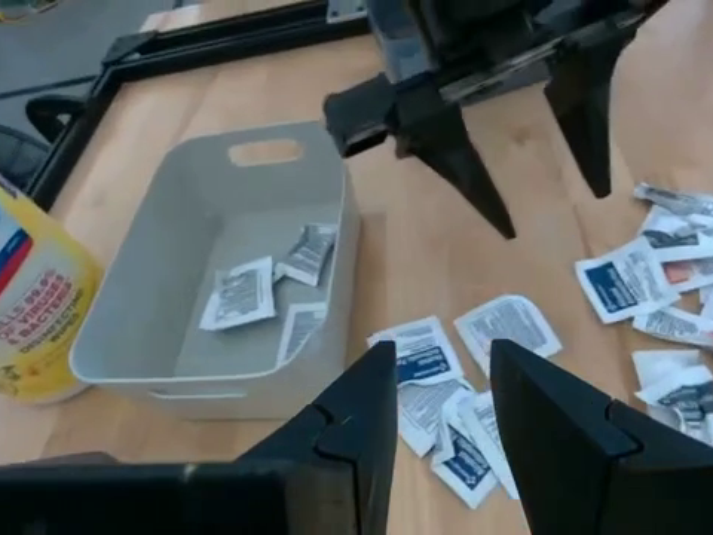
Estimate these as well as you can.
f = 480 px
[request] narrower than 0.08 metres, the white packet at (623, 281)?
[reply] Yes.
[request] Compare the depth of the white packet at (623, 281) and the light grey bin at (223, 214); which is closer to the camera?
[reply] white packet
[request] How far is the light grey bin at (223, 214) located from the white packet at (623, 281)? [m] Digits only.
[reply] 0.309
